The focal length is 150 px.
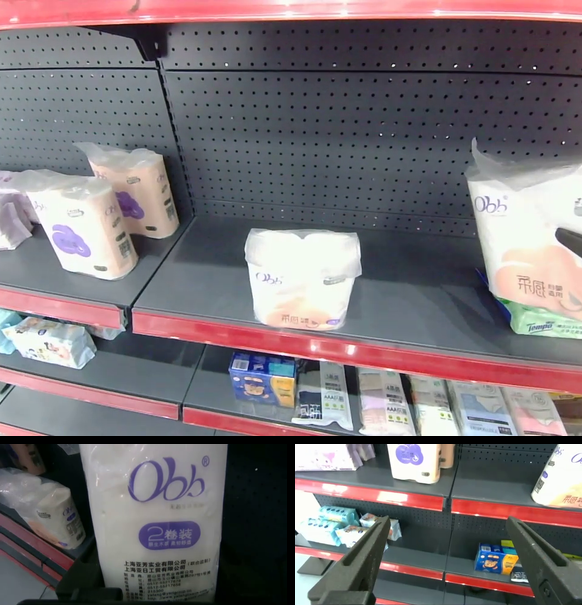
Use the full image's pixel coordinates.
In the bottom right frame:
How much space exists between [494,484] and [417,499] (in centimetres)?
24.3

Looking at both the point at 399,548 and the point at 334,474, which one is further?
the point at 399,548

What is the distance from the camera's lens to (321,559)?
3.928 feet

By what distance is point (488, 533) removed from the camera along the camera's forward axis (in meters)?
0.842

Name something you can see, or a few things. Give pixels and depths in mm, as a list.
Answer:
- blue box (496, 559): 619 mm

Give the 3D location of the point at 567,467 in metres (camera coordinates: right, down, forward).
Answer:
(0.276, -0.124, 0.327)

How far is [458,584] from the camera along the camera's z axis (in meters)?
0.970

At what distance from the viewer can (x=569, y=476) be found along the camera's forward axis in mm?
336

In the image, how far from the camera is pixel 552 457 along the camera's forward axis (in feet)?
1.148

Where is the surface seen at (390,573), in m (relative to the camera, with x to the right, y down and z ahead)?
(-0.323, 0.337, 1.019)

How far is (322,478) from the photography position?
464mm

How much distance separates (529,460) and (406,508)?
60.0 centimetres

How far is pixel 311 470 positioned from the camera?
1.650 ft

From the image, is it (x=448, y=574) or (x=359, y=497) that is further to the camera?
(x=448, y=574)

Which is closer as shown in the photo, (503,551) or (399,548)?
(503,551)

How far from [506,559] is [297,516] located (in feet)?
4.273

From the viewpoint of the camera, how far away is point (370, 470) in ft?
1.708

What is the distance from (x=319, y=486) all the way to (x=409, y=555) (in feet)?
1.435
